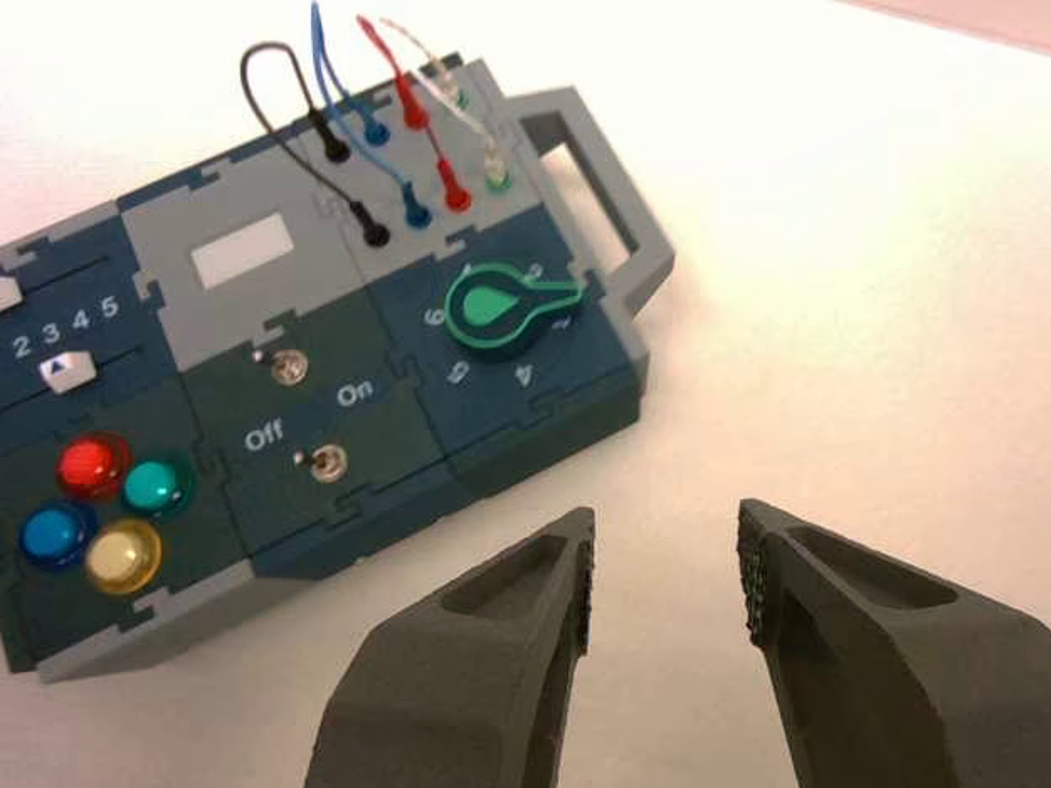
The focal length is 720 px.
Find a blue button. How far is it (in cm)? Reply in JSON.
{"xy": [54, 536], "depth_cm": 31.6}
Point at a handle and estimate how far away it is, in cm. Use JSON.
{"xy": [550, 113], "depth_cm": 38.7}
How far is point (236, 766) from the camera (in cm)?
37.5
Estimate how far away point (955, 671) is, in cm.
7.4
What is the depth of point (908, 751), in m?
0.078
